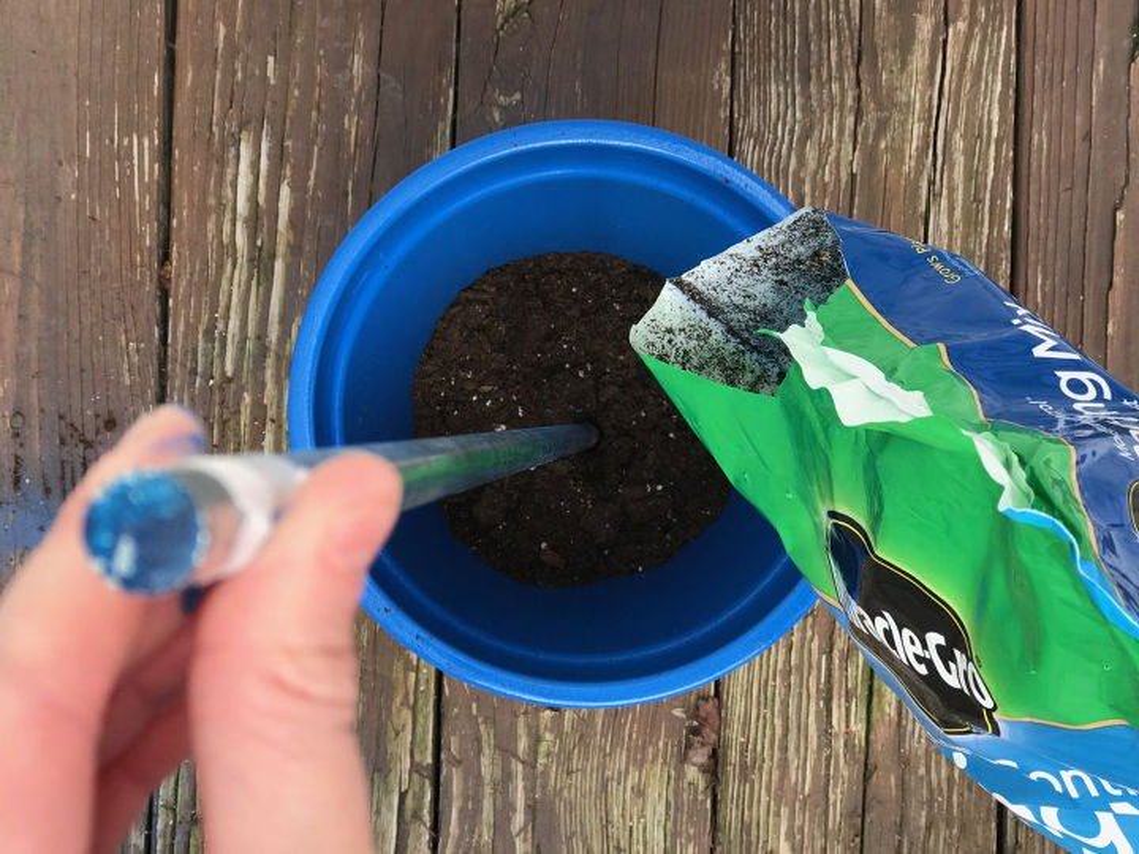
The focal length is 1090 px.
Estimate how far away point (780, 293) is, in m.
0.49
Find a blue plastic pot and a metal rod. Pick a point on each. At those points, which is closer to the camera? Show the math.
Blue plastic pot: pixel (383, 359), depth ≈ 54.7 cm
Metal rod: pixel (257, 486), depth ≈ 24.7 cm
Comparison: 24.7 < 54.7
Closer to the camera: metal rod
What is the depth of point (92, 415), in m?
0.64
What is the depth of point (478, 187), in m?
0.52
